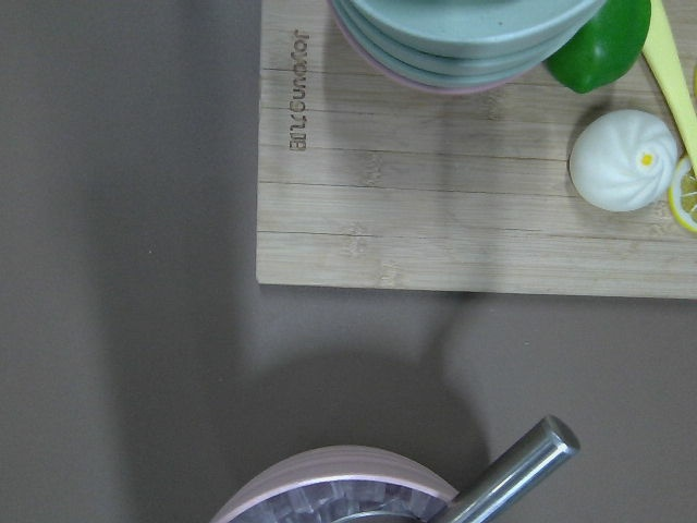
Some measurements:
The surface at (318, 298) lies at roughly 13.3 inches from the camera.
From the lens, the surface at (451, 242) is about 12.7 inches away.
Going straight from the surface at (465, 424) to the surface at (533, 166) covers 7.2 inches.
